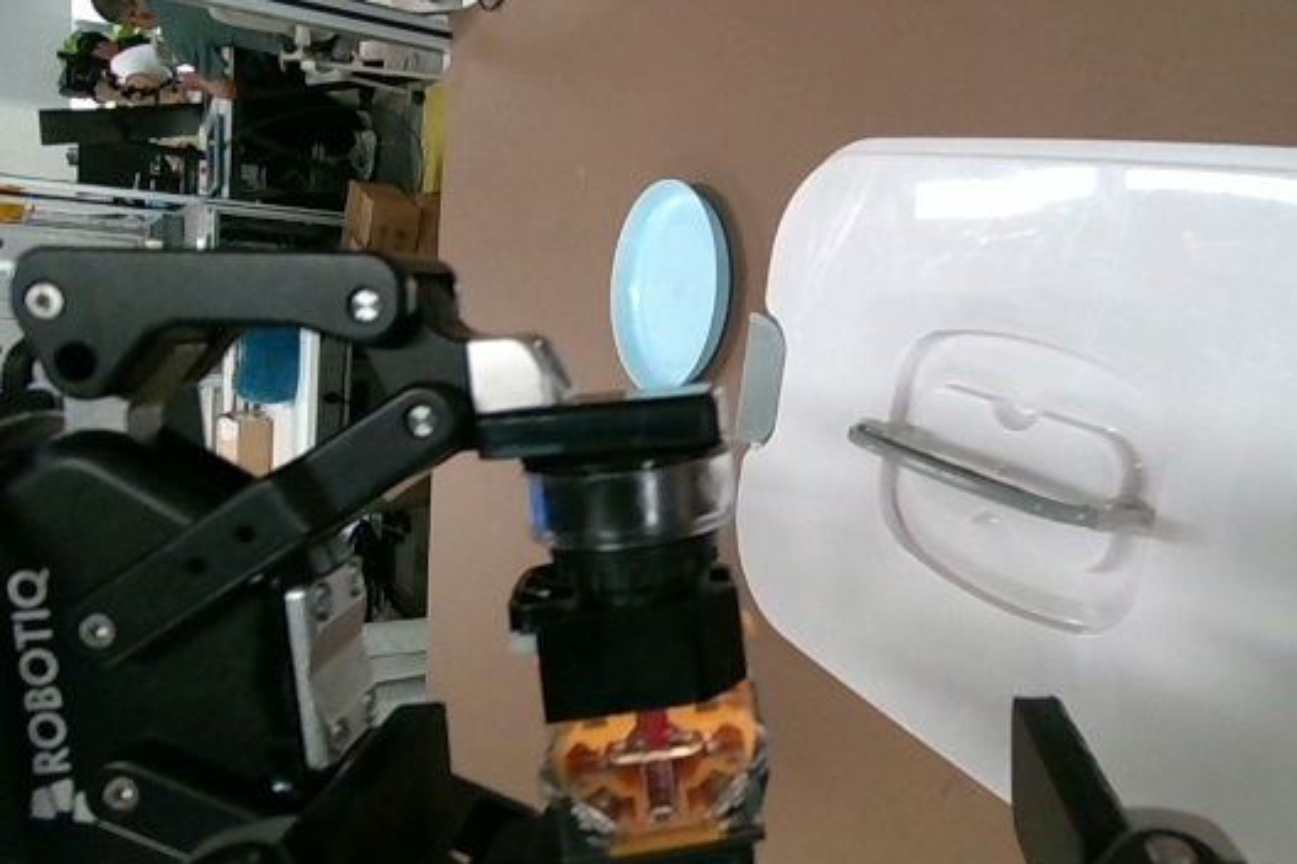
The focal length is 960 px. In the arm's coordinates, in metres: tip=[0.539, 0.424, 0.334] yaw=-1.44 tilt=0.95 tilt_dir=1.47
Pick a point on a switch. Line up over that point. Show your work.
Switch: pixel (638, 624)
Going straight down, the gripper lands at: (730, 717)
Gap right in the picture ~ 0.007 m (measured parallel to the ground, though from here the point appears left of the landing spot)
Gap up in the picture ~ 0.019 m
Picture right, in the arm's axes = (cos(yaw), sin(yaw)) = (cos(-1.44), sin(-1.44)) = (0.130, -0.991)
Picture up, in the arm's axes = (-sin(yaw), cos(yaw)) = (0.991, 0.130)
Move = gap right * picture right + gap up * picture up = 0.007 * (0.130, -0.991) + 0.019 * (0.991, 0.130) = (0.020, -0.004) m
Goal = tip + move = (0.539, 0.424) + (0.020, -0.004) = (0.559, 0.420) m
Length of the move = sqrt(0.020**2 + (-0.004)**2) = 0.02040 m
Lined up before moving (within 0.02 m)? 0.02040 >= 0.02, so no
